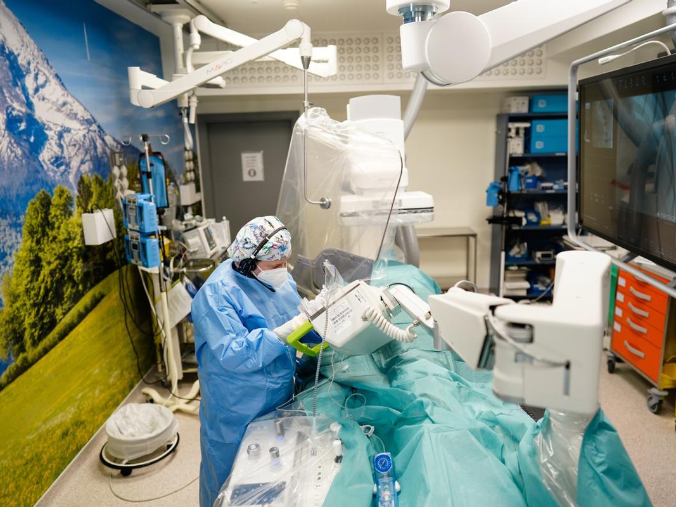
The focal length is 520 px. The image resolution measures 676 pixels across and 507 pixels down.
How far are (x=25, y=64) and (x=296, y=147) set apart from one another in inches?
57.8

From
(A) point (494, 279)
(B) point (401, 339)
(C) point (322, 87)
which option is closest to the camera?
(B) point (401, 339)

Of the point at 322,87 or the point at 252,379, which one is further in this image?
the point at 322,87

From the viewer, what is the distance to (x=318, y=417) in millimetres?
1622

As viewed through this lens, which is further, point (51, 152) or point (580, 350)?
point (51, 152)

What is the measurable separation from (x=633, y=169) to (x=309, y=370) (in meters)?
1.41

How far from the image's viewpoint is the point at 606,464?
3.81 ft

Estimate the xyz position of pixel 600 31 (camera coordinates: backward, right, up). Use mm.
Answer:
(-3607, 1841, 1554)

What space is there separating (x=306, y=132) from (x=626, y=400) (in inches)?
112

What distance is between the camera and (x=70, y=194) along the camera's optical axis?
301cm

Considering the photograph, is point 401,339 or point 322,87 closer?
point 401,339

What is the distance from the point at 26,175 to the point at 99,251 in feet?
2.49

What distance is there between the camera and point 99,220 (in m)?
3.15

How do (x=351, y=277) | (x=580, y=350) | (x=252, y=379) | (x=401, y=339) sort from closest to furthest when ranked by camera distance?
1. (x=580, y=350)
2. (x=401, y=339)
3. (x=252, y=379)
4. (x=351, y=277)

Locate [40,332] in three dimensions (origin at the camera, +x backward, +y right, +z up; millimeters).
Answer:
(-2721, -1526, -405)

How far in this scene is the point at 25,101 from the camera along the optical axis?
2673 millimetres

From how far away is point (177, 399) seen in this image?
362 cm

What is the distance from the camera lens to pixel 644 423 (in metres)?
3.22

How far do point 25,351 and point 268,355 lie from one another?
60.0 inches

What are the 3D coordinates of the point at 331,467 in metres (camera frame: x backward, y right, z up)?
(-1.41, -0.02, -0.58)

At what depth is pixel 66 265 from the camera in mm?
2949

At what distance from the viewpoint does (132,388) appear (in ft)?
12.3

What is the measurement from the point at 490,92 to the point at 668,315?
9.44 feet
